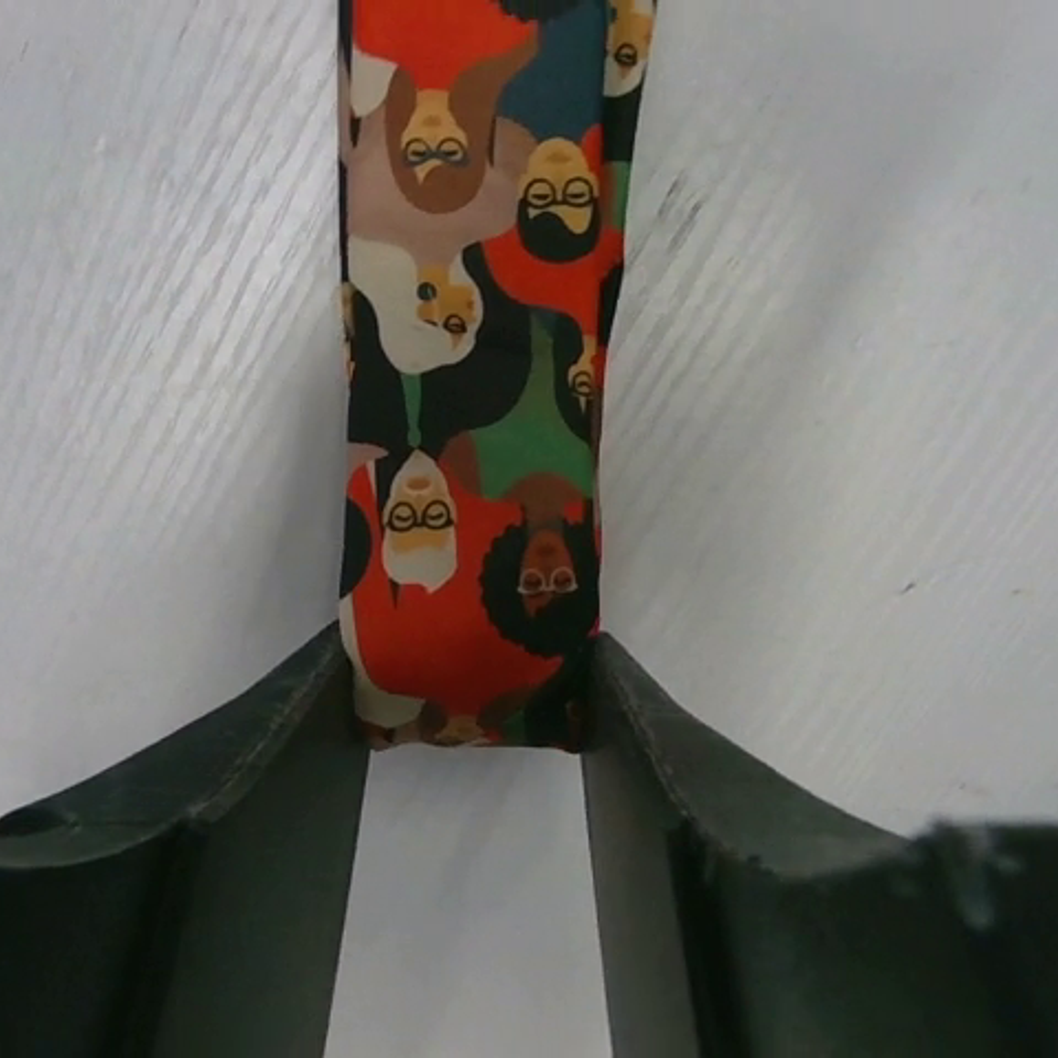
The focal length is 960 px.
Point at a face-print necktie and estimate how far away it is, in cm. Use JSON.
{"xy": [488, 100], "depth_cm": 12.3}
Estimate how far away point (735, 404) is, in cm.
15.0
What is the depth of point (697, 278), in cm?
14.4
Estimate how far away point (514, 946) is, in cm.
18.0
